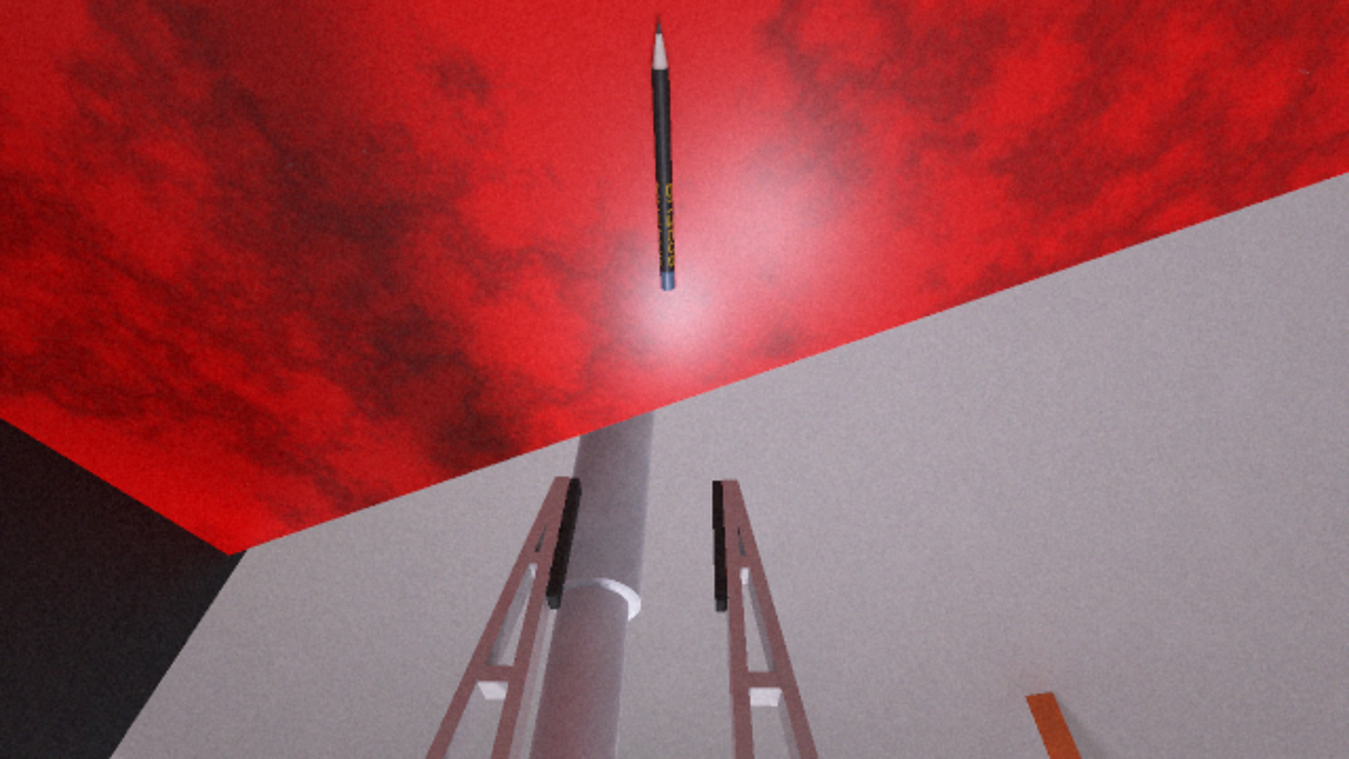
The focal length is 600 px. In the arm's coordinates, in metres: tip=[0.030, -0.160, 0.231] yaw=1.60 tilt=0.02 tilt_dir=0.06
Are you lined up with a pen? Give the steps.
Pen: at (662, 161)
Spot straight below the gripper: (671, 167)
Offset right in the image ≈ -0.004 m
Offset up in the image ≈ 0.004 m
Image right, in the arm's axes = (cos(yaw), sin(yaw)) = (cos(1.60), sin(1.60)) = (-0.029, 1.000)
Image up, in the arm's axes = (-sin(yaw), cos(yaw)) = (-1.000, -0.029)
Move = offset right * image right + offset up * image up = -0.004 * (-0.029, 1.000) + 0.004 * (-1.000, -0.029) = (-0.004, -0.004) m
New position = tip + move = (0.030, -0.160) + (-0.004, -0.004) = (0.026, -0.164) m
Distance to move = sqrt((-0.004)^2 + (-0.004)^2) = 0.006 m
Lined up (within 0.02 m)? 0.006 < 0.02, so yes
